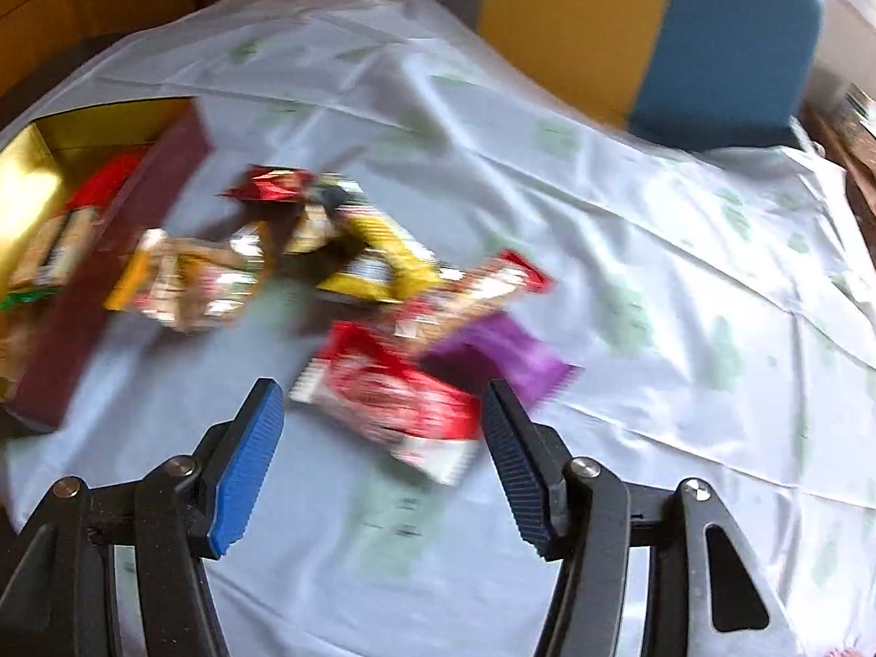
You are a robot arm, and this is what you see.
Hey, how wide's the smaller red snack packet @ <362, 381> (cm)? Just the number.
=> 4.2
